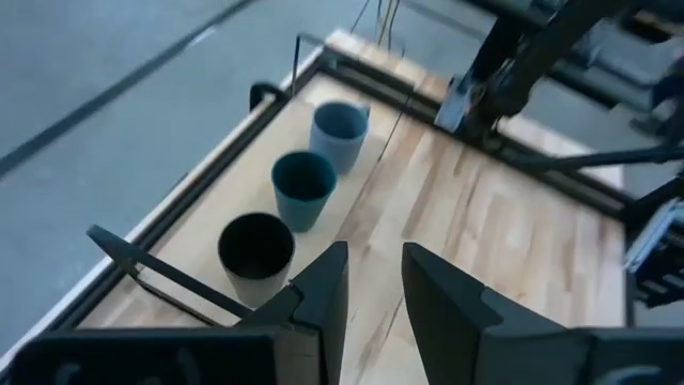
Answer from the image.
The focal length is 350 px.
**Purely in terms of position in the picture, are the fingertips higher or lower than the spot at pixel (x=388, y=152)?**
lower

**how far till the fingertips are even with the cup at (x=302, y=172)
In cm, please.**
37.0 cm

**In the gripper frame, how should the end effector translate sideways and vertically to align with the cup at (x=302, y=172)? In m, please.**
0.070 m to the left, then 0.080 m down

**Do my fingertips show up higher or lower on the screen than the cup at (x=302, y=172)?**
lower

